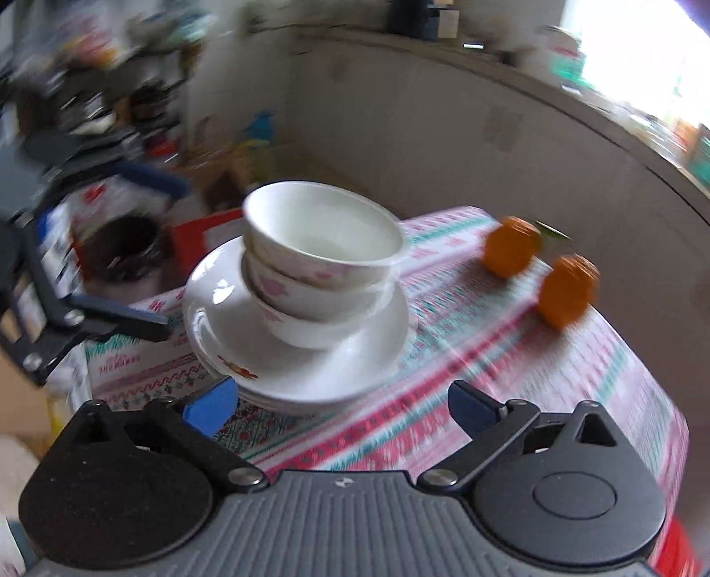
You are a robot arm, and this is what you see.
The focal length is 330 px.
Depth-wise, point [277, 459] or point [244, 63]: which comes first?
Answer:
Point [277, 459].
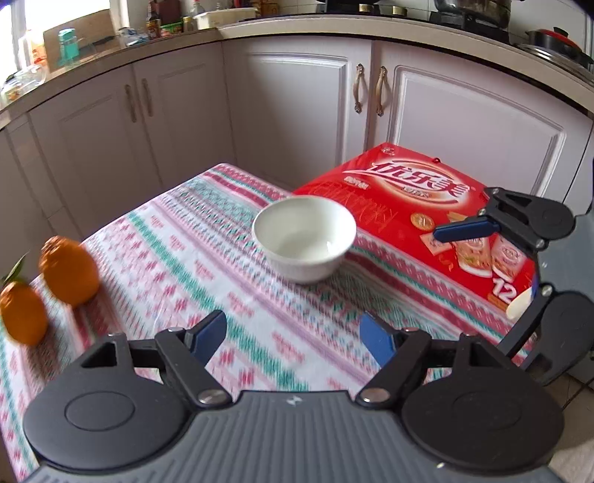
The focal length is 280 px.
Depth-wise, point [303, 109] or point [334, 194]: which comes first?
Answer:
Point [334, 194].
